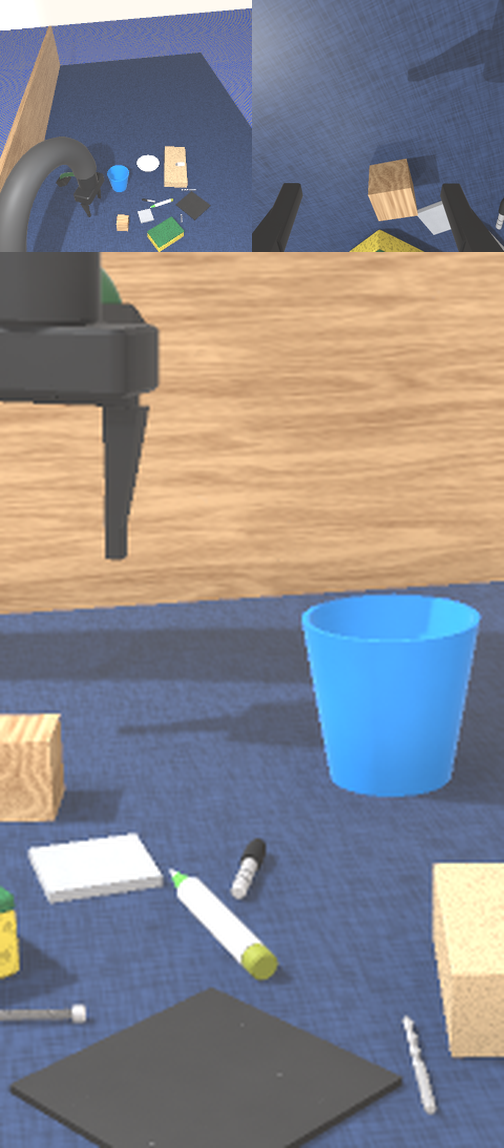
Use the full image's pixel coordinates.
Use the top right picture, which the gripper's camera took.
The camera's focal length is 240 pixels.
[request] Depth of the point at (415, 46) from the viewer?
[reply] 18.9 centimetres
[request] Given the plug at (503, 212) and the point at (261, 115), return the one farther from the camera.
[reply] The plug at (503, 212)
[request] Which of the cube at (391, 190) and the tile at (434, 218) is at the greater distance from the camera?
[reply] The tile
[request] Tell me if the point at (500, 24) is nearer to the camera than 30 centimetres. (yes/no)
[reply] Yes
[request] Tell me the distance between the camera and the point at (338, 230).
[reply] 32.1 centimetres
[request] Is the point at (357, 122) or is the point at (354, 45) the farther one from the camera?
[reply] The point at (357, 122)
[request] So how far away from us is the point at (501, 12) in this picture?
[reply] 17.6 centimetres
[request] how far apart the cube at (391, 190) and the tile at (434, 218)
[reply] 10.9 centimetres
